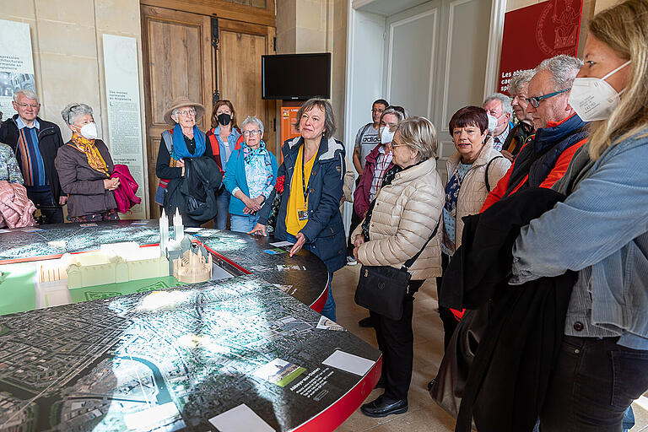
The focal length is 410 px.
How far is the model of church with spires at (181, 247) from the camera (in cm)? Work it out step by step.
Edges: (162, 211), (210, 279)
Actual span ~ 32.5 cm
Span in the image = sqrt((210 - 162)**2 + (279 - 211)**2) = 83 px
Distance from the camera = focal length * actual span / span in the image = 410 * 32.5 / 83 = 160.5 cm
